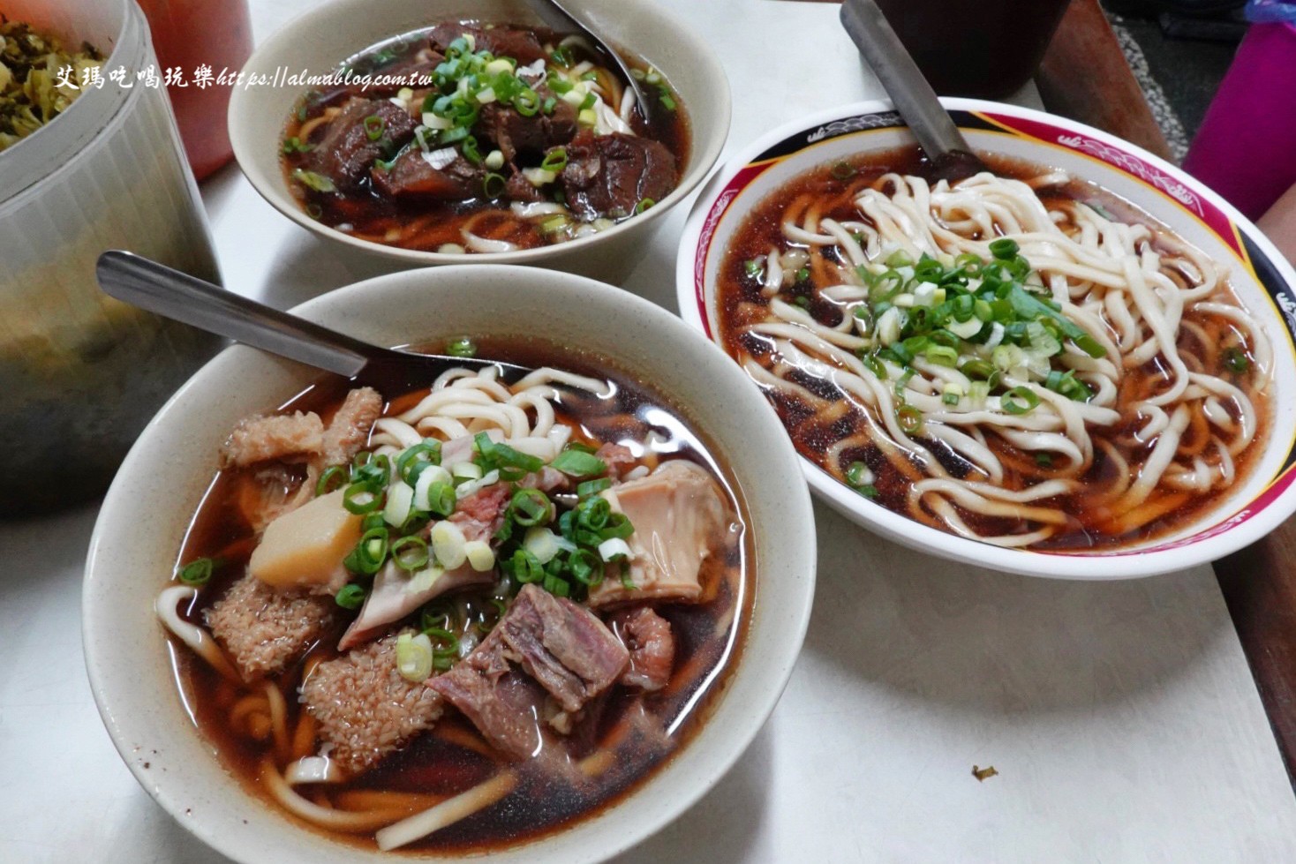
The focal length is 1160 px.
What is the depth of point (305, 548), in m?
0.337
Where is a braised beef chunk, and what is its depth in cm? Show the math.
Location: (531, 667)
Opposite edges: (464, 714), (601, 623)
Apparent size = √((601 − 464)² + (714 − 623)²) = 164 px
True size ≈ 4.7 cm
Distance = focal length × true size / apparent size = 1160 × 4.7 / 164 = 33.2 cm
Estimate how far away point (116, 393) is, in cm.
37.1
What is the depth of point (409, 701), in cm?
33.2
